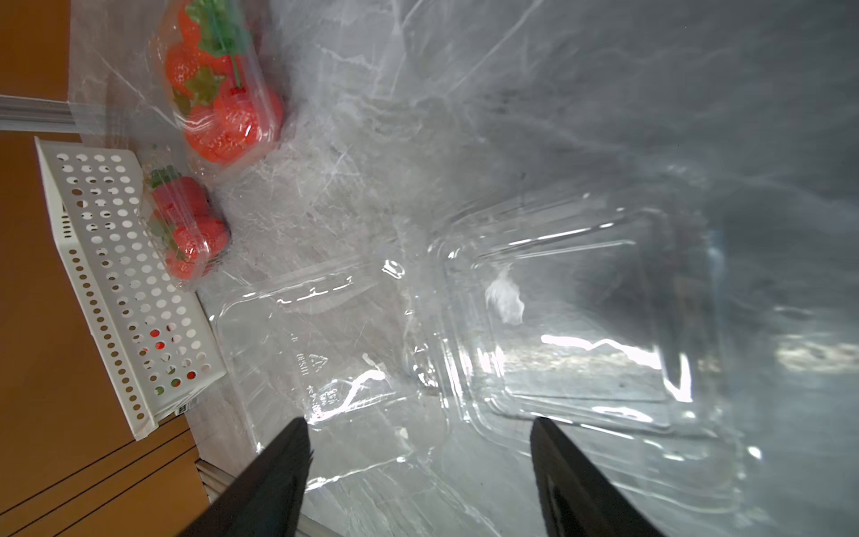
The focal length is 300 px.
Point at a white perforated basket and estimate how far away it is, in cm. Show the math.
Pixel: (150, 330)
Edges: (74, 144), (181, 406)
Span in the image = √((181 - 74)² + (406 - 144)²) = 283 px
Real span ≈ 32.4 cm
Depth = focal length × real span / span in the image = 300 × 32.4 / 283 = 34.3 cm
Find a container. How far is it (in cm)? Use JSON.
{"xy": [228, 108], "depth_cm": 17.4}
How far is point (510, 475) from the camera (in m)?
0.163
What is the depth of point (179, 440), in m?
0.641
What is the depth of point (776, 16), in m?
0.078
